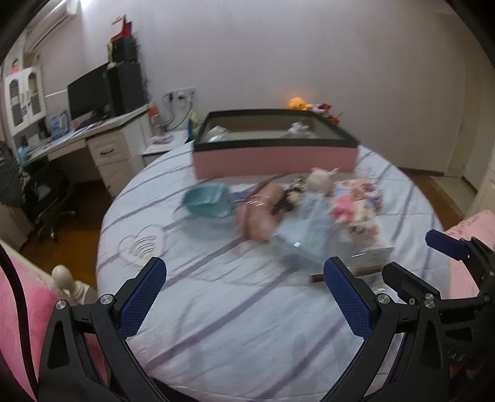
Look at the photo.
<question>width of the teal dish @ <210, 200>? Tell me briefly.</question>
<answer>Probably around 3.4cm.</answer>
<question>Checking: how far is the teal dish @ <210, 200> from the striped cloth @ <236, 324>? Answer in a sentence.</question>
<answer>It comes to 11.0cm.</answer>
